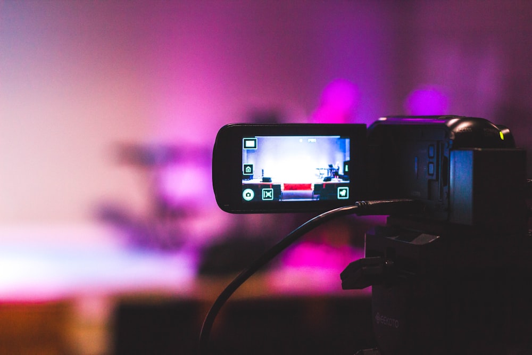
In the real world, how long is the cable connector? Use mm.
33 mm.
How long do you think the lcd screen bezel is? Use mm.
76 mm.
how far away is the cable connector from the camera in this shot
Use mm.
339 mm.
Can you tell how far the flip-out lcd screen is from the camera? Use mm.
354 mm.
